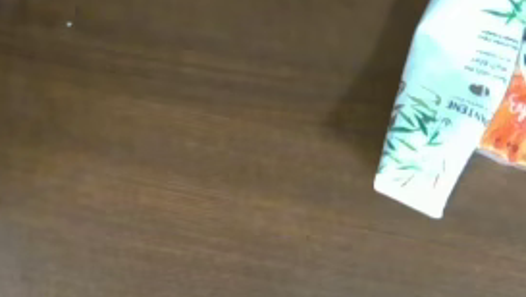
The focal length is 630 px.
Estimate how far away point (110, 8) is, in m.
0.413
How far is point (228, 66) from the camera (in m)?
0.417
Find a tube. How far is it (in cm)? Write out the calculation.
Location: (471, 27)
Opposite edges: (421, 23), (515, 57)
Size in pixels = √((515 - 421)² + (57 - 23)²) = 100 px
True size ≈ 6.2 cm
Depth = focal length · true size / size in pixels = 630 · 6.2 / 100 = 39.1 cm
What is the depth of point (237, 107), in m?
0.419
